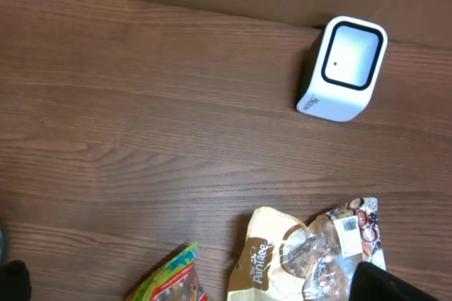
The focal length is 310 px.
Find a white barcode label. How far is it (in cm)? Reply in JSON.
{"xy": [347, 229], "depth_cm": 40.0}
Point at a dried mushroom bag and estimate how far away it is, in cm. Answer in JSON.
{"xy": [318, 251], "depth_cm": 39.6}
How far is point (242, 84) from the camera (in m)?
0.487
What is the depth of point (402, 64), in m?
0.517
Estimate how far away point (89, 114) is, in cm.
45.8
